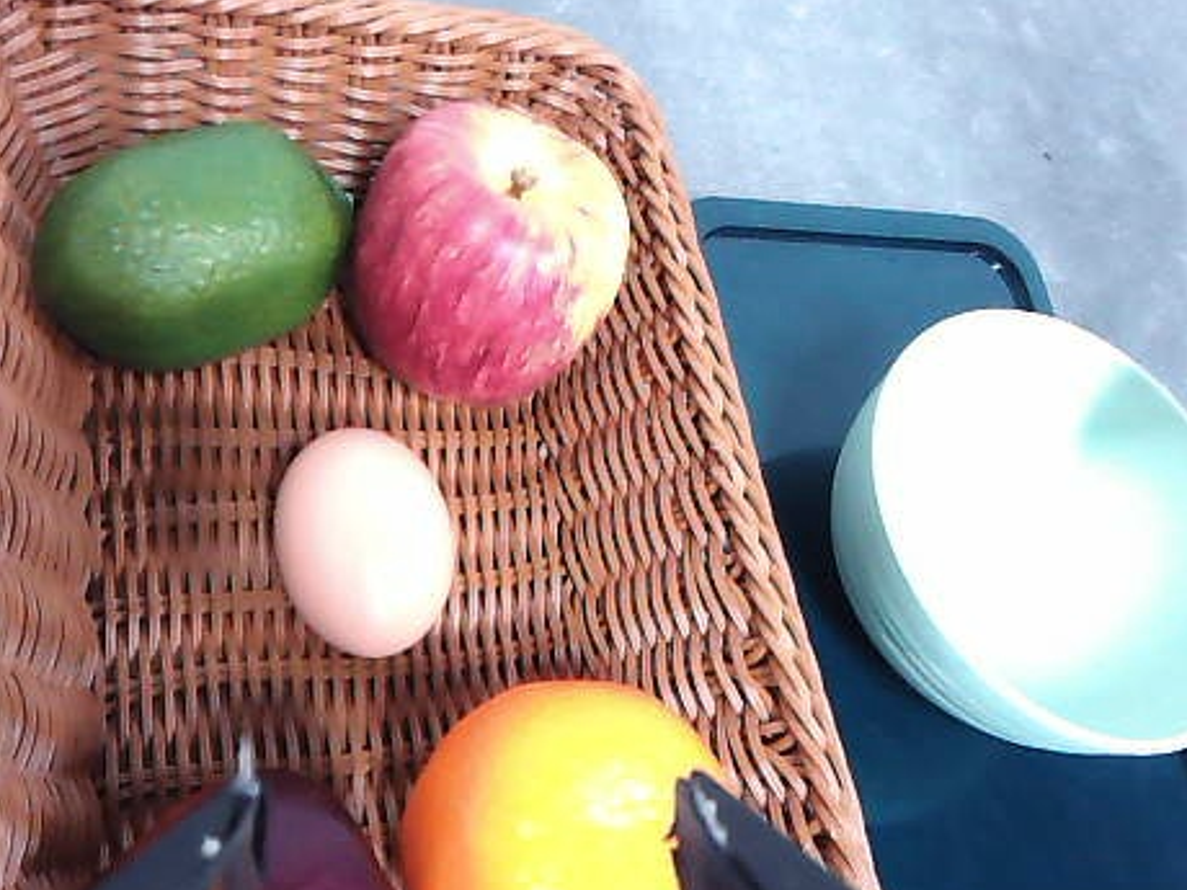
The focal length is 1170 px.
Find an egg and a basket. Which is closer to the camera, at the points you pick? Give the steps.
Egg: pixel (365, 540), depth: about 27.7 cm
Basket: pixel (6, 561), depth: about 23.9 cm
Depths: 23.9 < 27.7
Closer to the camera: basket
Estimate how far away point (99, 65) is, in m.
0.307
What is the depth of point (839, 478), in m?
0.356
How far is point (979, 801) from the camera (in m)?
0.367
